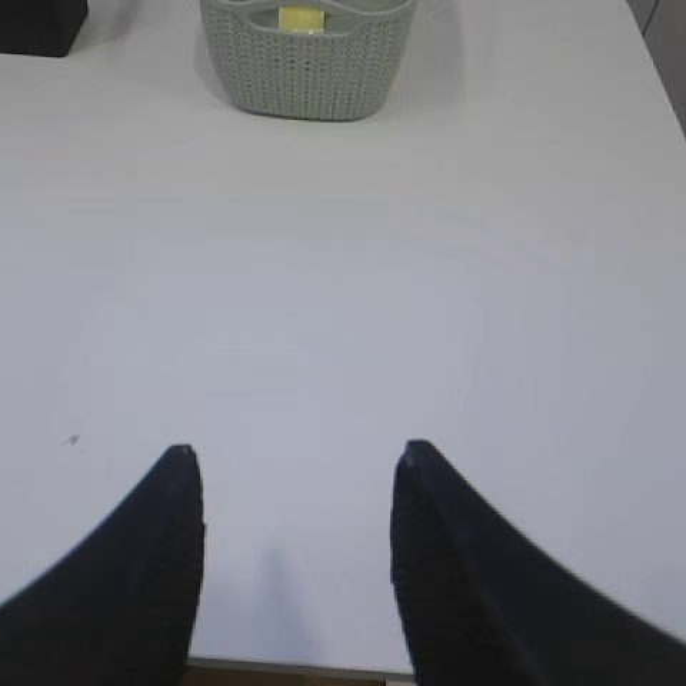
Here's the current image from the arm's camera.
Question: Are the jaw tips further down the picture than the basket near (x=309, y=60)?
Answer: Yes

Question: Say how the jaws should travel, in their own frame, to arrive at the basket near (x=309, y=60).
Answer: Right: 0.7 in, up: 1.3 in and forward: 16.0 in

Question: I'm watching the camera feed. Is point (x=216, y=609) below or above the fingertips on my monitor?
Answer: Below

